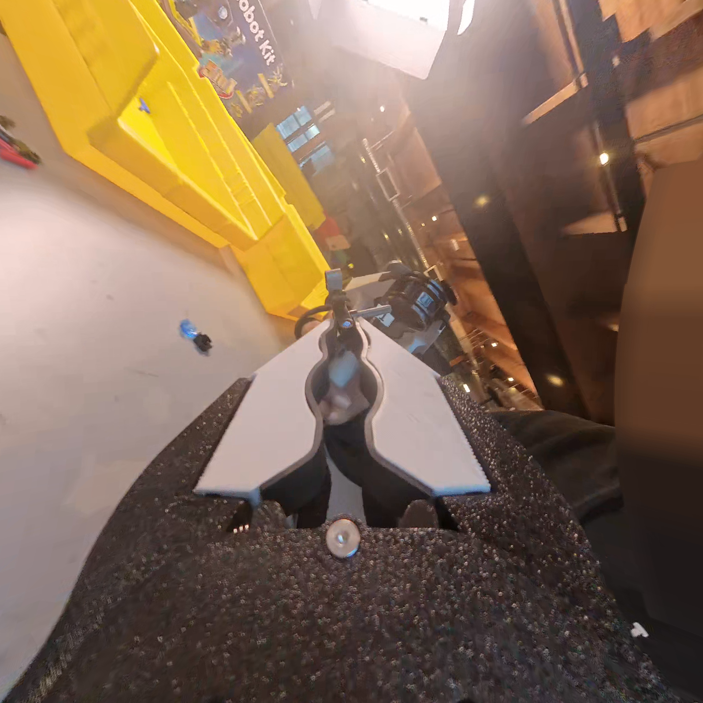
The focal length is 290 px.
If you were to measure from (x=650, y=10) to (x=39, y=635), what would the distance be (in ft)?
12.191

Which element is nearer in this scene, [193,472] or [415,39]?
[193,472]

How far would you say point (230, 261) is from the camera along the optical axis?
1.364ft

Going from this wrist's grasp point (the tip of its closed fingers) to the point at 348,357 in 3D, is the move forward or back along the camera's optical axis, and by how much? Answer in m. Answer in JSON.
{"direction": "forward", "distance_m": 0.028}

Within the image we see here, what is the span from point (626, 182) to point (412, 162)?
10.941 ft

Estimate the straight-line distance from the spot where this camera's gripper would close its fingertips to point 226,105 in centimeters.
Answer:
59.7

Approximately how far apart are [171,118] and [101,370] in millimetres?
453

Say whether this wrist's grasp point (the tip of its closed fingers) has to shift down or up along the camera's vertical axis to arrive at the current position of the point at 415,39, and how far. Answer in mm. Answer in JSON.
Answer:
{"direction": "up", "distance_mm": 488}

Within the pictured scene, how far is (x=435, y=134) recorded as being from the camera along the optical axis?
3612 millimetres

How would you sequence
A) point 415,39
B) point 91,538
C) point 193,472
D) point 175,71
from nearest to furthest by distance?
point 193,472 → point 91,538 → point 175,71 → point 415,39

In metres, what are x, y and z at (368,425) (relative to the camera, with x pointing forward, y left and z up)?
(0.082, -0.005, -0.021)

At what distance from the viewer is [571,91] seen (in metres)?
2.421

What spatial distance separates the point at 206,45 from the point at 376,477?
0.643m

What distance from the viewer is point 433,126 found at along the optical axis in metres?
3.572

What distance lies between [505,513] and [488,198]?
14.437 feet

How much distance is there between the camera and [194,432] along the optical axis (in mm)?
77

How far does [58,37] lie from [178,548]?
0.361 meters

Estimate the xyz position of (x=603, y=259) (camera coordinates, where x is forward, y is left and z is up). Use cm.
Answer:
(325.5, -277.8, 101.6)

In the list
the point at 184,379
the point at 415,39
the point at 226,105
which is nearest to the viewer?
the point at 184,379

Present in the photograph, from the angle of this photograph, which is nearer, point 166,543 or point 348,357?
point 166,543

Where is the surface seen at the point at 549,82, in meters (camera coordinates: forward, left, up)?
(2.701, -1.809, 2.460)

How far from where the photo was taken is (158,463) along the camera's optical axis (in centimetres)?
6.9

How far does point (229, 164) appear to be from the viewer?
1.338ft

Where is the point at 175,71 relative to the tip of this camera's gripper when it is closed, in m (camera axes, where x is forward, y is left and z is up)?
(0.268, 0.251, 0.384)

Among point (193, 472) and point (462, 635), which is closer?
point (462, 635)

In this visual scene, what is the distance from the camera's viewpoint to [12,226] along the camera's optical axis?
15.2 centimetres

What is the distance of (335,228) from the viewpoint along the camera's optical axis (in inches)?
136.05
